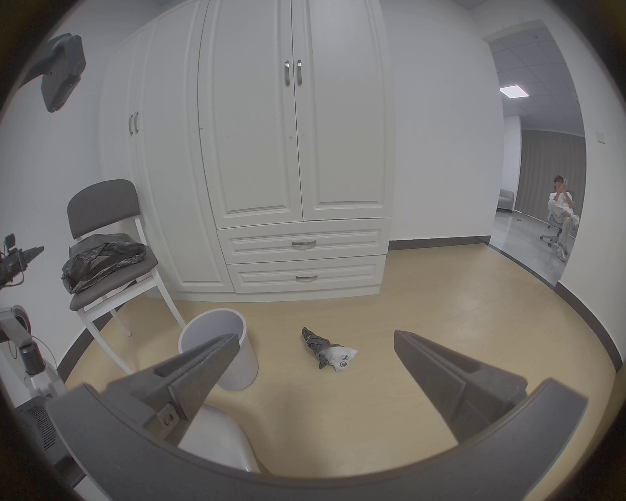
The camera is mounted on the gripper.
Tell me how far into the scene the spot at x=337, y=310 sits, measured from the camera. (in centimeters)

Somewhere near 83.9 cm.

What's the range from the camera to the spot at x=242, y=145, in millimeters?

Looks like 559 mm.

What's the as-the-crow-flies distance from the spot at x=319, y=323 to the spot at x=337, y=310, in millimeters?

I'd say 131 mm.

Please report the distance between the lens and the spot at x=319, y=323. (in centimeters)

Approximately 76.4 cm.

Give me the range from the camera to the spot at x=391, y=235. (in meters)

Roughly 1.350 m from the viewpoint.

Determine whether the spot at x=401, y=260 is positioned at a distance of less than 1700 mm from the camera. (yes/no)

yes

